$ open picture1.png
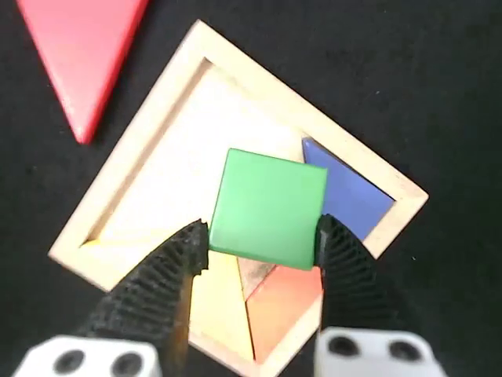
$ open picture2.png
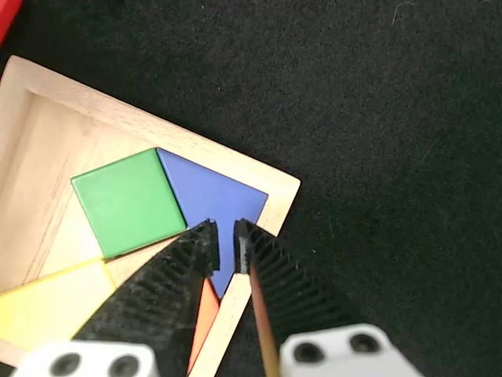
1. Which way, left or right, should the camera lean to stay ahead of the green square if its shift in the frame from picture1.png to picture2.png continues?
left
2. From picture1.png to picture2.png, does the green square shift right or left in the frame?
left
